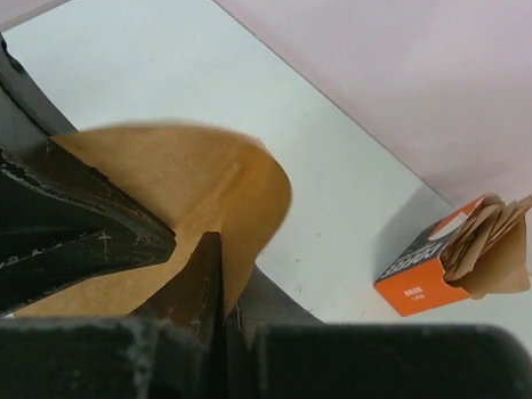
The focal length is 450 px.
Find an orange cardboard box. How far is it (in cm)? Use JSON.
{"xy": [469, 254], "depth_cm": 47.1}
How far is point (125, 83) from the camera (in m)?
0.64
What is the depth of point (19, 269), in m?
0.12
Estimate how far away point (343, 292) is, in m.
0.57
